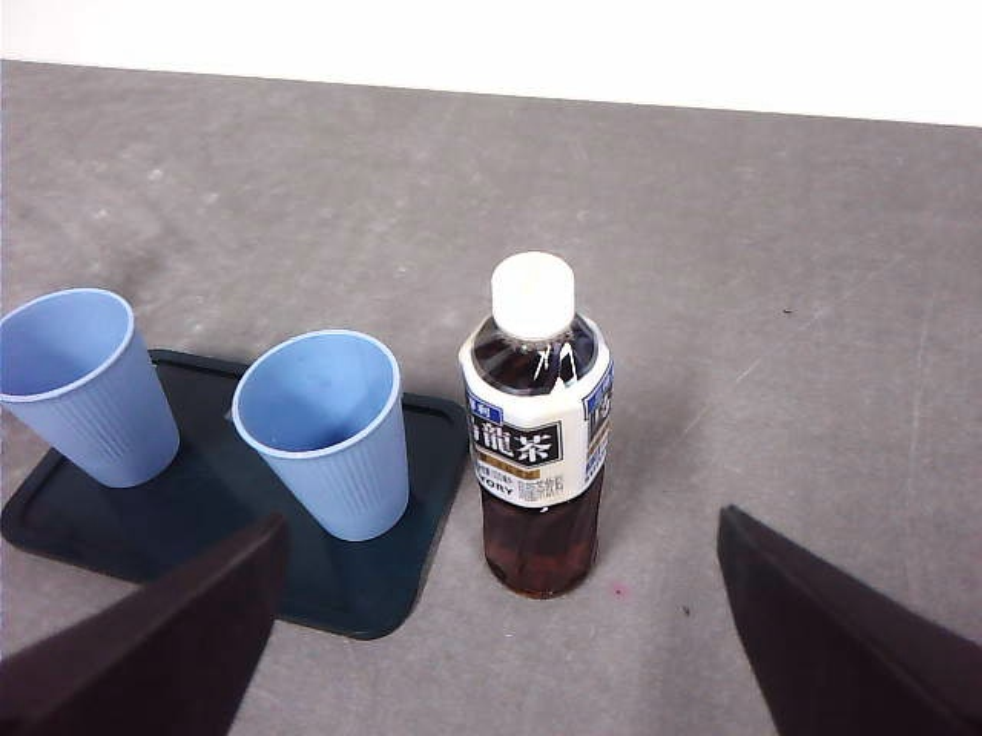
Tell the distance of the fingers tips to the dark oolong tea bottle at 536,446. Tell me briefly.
Roughly 5.9 inches.
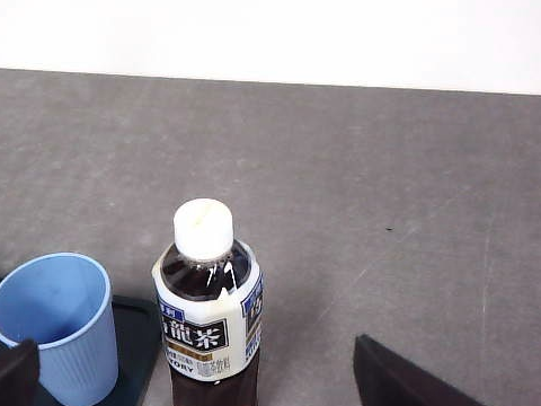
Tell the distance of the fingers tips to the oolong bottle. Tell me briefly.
Roughly 5.8 inches.
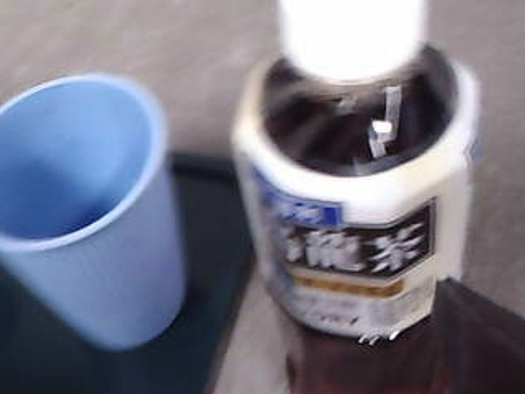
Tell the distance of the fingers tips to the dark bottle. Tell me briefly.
Roughly 2.9 inches.
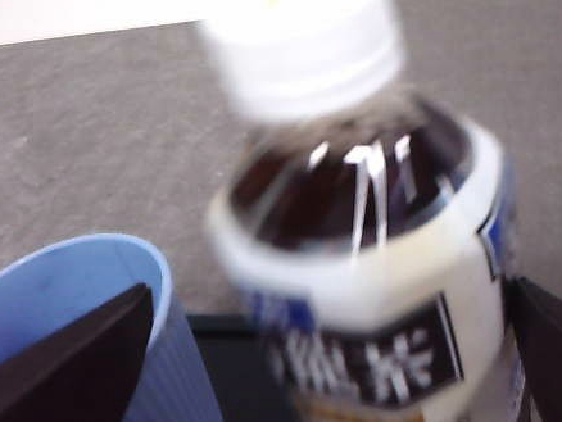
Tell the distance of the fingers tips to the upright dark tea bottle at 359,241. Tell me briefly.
Roughly 1.3 inches.
